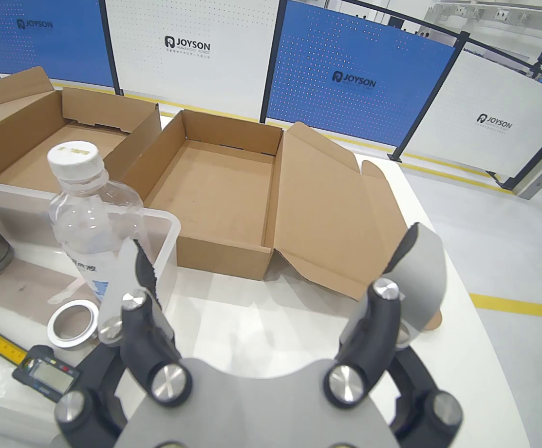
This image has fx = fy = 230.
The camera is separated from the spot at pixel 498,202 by 2.25 m.
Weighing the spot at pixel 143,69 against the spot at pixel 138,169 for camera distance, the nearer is the spot at pixel 138,169.
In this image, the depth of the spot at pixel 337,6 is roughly 1.62 m.
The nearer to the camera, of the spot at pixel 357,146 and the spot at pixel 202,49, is the spot at pixel 202,49.
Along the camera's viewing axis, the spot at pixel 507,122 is 2.10 m out.
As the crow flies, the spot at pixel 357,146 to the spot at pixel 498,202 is 1.52 m.
